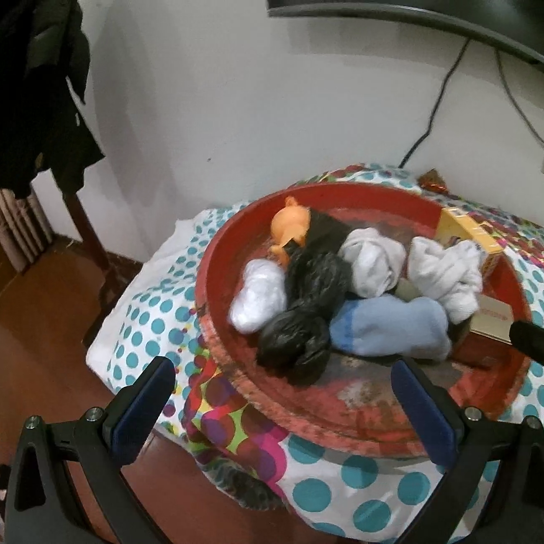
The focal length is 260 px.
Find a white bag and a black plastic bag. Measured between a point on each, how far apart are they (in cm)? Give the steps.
White bag: at (259, 297), depth ≈ 18.8 cm
Black plastic bag: at (305, 301), depth ≈ 18.8 cm
Offset in the image plane ≈ 3.4 cm
Depth offset = 18.8 − 18.8 = 0.0 cm
Distance = √(offset in the image plane² + depth offset²) = √(3.4² + 0.0²) = 3.4 cm
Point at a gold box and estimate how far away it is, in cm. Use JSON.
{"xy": [493, 318], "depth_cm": 14.8}
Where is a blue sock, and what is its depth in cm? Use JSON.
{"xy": [393, 331], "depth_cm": 16.8}
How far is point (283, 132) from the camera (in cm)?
46.0
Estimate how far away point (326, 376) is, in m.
0.180
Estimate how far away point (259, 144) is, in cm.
50.1
